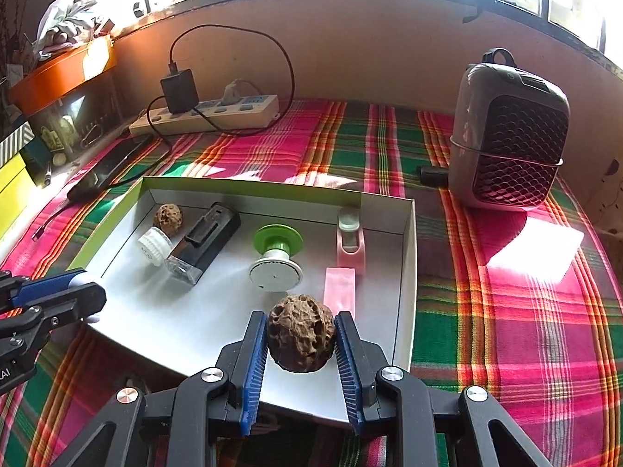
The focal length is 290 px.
Q: In the real world, how wide is the walnut near (301, 331) (cm)?
A: About 2.6 cm
Q: What's the camera depth reading for the green-rimmed box near (175, 323) (cm)?
A: About 17.6 cm
Q: Which is farther out, the walnut near (301, 331) or the plaid cloth near (509, 330)?
A: The plaid cloth
Q: Estimate the camera's range to the small heater near (511, 119). (Unit: cm)
A: About 15.3 cm
